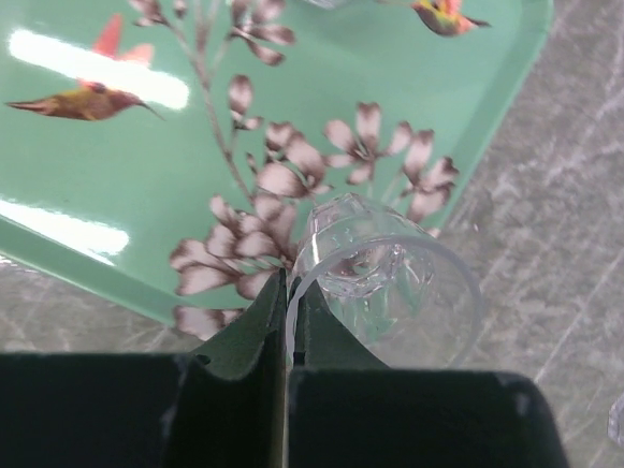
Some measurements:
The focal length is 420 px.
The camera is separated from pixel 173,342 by 9.9 in.
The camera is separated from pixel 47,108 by 8.1 in.
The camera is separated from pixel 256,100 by 9.3 in.
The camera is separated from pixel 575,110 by 12.4 in.
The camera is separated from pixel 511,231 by 12.4 in.
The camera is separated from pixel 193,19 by 8.6 in.
